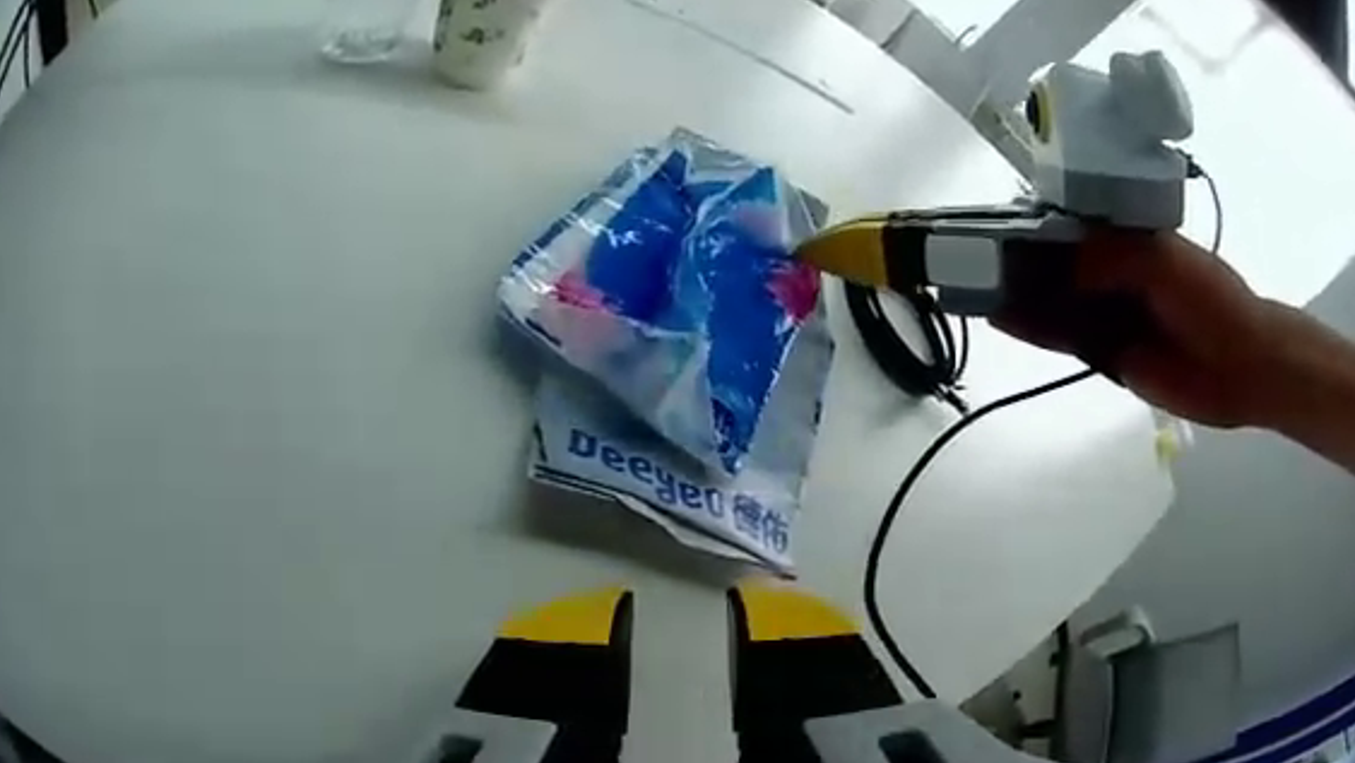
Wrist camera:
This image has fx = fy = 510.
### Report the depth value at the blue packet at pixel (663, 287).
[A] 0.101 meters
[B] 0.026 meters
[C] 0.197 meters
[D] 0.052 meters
[C] 0.197 meters

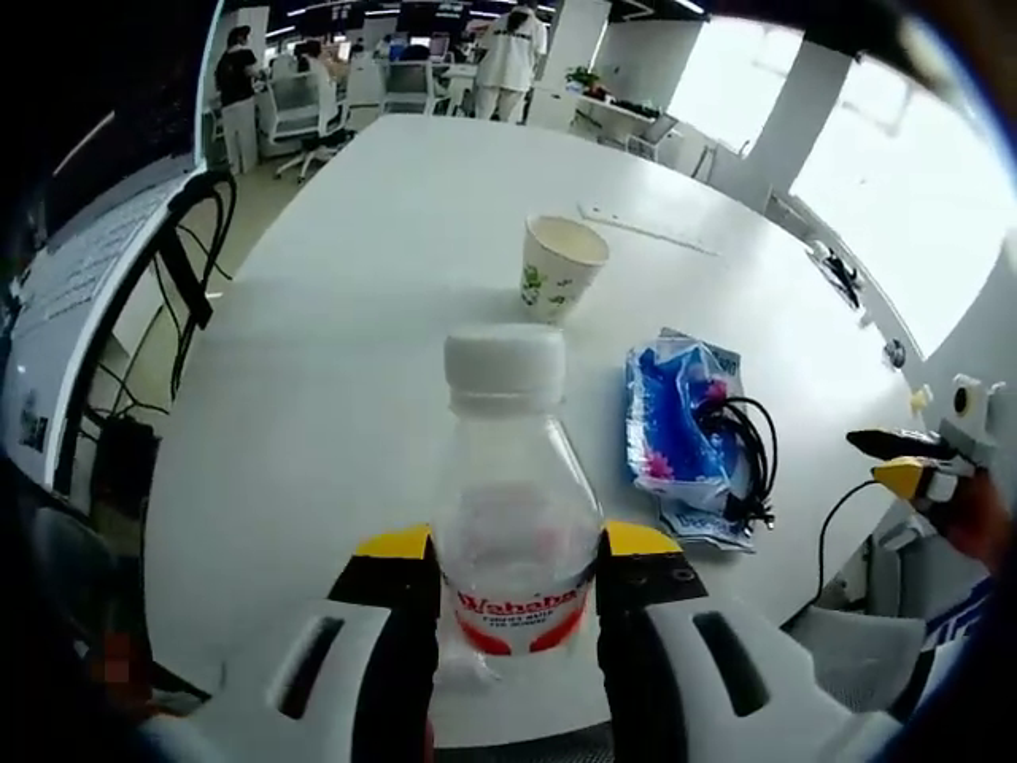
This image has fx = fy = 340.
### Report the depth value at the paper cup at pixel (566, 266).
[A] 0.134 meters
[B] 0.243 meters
[B] 0.243 meters

